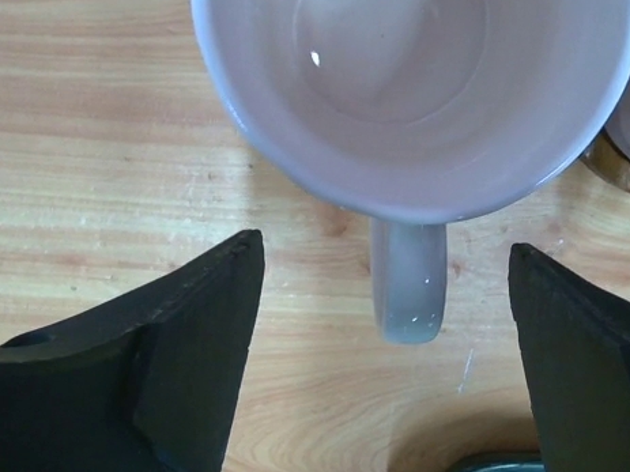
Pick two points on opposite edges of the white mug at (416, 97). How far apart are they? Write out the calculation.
Actual size ≈ 7.8 cm
Edge pixels: (221, 97), (618, 97)
Apparent size = 618 − 221 = 397 px
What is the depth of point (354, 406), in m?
0.229
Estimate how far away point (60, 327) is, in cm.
8.1
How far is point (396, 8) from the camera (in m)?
0.186
